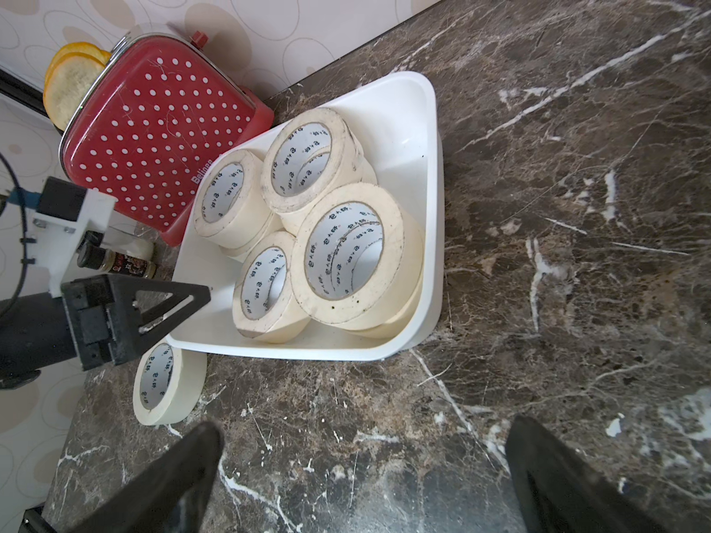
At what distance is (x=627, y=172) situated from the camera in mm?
217

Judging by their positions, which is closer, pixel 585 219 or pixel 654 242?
pixel 654 242

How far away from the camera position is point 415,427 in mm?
248

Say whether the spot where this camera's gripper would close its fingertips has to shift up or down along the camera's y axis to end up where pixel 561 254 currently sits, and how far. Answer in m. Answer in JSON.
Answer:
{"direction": "up", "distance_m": 0.059}

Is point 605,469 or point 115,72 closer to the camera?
point 605,469

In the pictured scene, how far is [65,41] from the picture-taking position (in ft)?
1.805

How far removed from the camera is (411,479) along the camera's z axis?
0.239 m

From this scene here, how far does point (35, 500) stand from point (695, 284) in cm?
102.0

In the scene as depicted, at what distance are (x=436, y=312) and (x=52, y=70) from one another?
521 millimetres

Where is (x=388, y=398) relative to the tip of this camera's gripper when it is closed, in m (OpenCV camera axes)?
(0.026, 0.060, 0.172)

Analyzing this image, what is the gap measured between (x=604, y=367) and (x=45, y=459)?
0.935 meters

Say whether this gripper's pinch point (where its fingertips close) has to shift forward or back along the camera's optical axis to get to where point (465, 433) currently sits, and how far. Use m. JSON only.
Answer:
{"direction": "forward", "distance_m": 0.131}

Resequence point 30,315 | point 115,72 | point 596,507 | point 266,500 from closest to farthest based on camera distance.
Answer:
point 596,507 < point 30,315 < point 266,500 < point 115,72

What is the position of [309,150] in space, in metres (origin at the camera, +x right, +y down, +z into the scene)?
(-0.052, -0.126, 0.351)

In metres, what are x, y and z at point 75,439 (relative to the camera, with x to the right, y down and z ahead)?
(-0.517, 0.299, 0.576)

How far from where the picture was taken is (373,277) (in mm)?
223

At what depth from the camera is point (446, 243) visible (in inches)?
11.08

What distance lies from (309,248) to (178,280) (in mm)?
228

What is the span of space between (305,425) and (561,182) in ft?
1.036

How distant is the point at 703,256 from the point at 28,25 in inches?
36.89

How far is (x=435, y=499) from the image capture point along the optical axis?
0.226 metres

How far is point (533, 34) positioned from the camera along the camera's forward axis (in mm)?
294

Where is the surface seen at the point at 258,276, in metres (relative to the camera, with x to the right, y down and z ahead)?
(-0.120, 0.012, 0.378)

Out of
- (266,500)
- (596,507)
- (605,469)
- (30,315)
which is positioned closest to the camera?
(596,507)

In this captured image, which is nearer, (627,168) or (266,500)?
(627,168)

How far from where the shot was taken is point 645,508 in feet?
0.545

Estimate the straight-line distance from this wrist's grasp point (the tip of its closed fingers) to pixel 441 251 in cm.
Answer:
16.9
